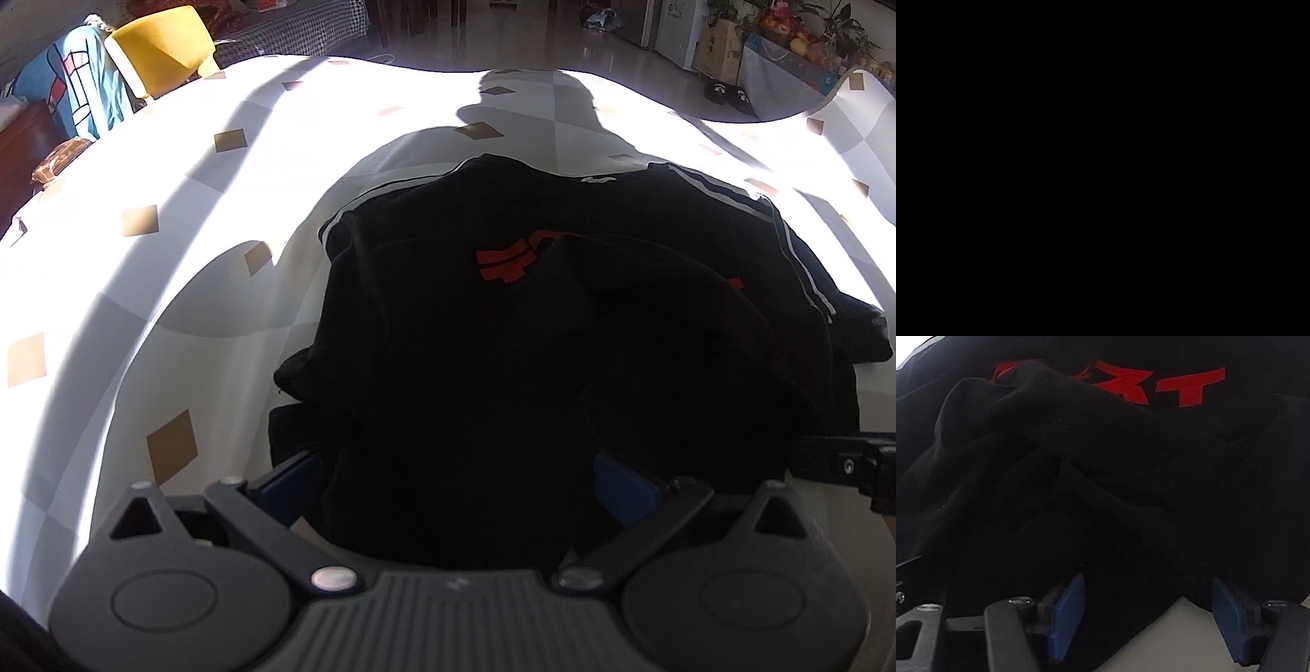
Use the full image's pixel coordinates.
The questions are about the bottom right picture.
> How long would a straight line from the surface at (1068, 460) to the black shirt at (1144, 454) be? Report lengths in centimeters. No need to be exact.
Approximately 4 centimeters.
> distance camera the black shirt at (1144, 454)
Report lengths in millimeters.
It's roughly 209 millimeters from the lens.
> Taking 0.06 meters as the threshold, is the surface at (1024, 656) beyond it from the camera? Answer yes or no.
yes
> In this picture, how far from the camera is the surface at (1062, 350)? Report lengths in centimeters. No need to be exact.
Close to 30 centimeters.
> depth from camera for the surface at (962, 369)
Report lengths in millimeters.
About 312 millimeters from the camera.
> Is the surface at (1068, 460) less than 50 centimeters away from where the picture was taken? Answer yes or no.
yes
